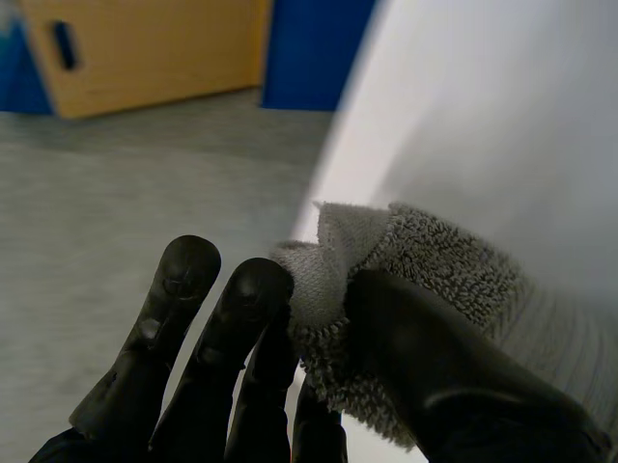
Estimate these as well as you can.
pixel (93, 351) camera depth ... 537 mm
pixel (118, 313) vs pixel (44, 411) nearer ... pixel (44, 411)
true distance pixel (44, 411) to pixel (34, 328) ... 124 mm
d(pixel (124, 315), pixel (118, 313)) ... 11 mm
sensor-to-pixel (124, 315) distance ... 575 mm
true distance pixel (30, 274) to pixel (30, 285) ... 22 mm
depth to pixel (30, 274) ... 603 mm
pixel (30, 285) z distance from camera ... 590 mm
